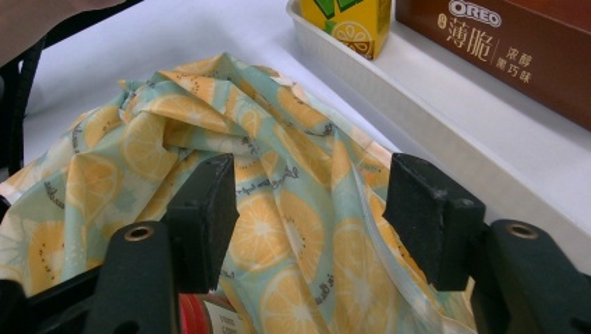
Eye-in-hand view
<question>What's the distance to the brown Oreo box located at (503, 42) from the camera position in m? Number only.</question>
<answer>0.194</answer>
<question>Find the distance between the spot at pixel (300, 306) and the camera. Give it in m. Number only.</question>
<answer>0.164</answer>
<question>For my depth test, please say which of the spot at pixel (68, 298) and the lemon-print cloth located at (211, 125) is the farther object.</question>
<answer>lemon-print cloth located at (211, 125)</answer>
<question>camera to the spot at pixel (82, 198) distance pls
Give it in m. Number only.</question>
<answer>0.168</answer>
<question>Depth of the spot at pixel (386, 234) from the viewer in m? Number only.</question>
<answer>0.134</answer>
